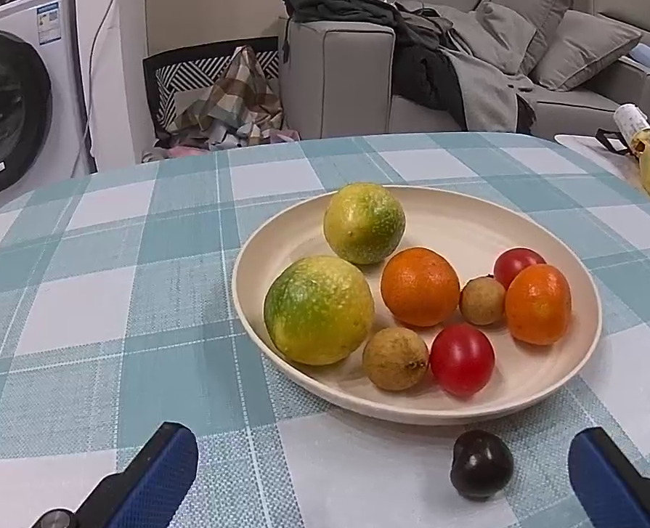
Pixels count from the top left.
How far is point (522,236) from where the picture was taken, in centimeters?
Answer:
27.3 centimeters
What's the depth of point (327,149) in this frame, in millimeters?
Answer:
456 millimeters
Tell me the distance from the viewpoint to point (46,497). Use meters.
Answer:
0.145 meters
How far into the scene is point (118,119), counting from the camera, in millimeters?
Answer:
1136 millimeters
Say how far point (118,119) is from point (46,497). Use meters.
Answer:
1.211 meters
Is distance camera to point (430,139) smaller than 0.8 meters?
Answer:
yes
